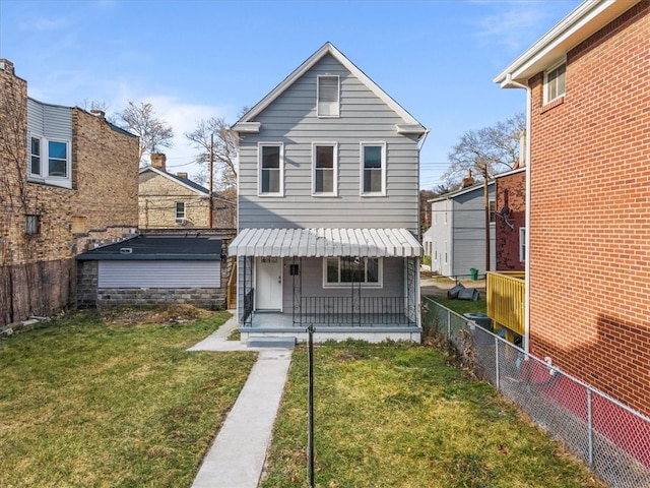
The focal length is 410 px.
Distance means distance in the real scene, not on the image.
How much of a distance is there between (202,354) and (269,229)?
14.7 ft

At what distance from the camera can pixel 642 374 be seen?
5.70 m

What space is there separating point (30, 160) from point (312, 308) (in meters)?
12.4

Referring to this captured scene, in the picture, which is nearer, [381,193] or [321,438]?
[321,438]

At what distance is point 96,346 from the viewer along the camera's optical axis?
1180cm

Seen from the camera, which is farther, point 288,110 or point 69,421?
point 288,110

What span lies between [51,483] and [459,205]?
29657mm

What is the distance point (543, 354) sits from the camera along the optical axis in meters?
8.39

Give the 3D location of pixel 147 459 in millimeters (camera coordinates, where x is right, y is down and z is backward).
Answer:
(-2531, 3067, -5828)

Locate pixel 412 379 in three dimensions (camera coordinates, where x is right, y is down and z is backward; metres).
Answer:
(1.95, 3.01, -9.06)

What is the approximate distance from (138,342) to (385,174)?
933 cm

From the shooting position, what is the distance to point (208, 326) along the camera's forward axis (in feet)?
47.4

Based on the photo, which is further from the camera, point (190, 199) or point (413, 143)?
point (190, 199)

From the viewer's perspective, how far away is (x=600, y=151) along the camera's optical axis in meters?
6.71

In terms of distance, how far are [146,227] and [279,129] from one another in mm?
22355

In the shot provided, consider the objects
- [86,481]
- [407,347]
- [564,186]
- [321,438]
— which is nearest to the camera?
[86,481]

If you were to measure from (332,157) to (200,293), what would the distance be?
8623mm

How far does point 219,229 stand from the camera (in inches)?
845

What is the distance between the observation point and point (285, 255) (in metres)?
11.6

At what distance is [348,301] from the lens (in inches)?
551

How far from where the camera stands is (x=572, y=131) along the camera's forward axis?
7.50 metres

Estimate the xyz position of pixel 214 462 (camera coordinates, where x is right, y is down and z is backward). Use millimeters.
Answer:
(-1571, 3107, -5820)

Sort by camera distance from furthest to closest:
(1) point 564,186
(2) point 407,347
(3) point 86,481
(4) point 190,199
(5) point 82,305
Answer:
(4) point 190,199
(5) point 82,305
(2) point 407,347
(1) point 564,186
(3) point 86,481
